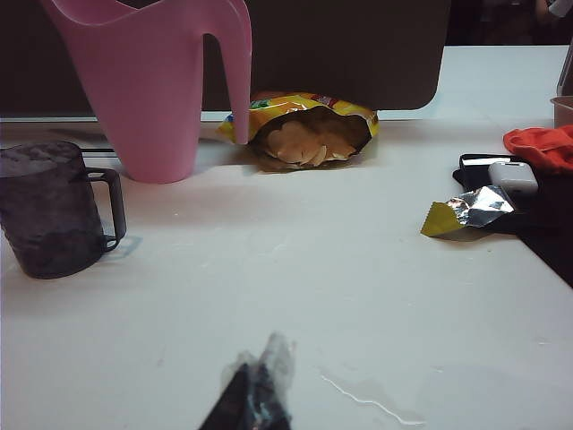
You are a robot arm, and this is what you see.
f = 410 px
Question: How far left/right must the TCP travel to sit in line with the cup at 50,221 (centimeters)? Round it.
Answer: Left 19 cm

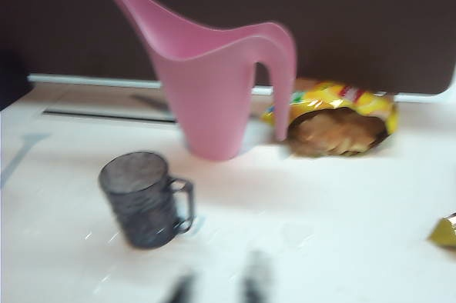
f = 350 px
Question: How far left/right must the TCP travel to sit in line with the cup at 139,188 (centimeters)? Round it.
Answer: Left 13 cm

